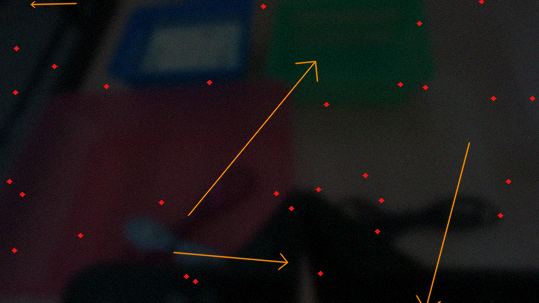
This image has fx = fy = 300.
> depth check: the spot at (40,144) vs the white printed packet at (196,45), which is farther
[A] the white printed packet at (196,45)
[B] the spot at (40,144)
A
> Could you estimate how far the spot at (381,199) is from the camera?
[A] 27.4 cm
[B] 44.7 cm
A
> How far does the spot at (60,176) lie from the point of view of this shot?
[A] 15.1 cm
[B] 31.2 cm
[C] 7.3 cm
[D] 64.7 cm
B
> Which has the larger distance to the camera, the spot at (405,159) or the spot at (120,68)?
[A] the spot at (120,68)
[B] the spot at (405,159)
A
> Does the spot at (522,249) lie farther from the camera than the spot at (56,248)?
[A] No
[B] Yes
A
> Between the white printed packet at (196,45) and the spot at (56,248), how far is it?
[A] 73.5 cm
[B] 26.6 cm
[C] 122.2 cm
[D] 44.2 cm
B
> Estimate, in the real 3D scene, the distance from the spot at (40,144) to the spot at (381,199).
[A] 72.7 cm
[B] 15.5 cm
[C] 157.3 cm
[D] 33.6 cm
D
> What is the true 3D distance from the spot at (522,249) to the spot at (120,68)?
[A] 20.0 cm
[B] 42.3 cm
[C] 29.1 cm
B
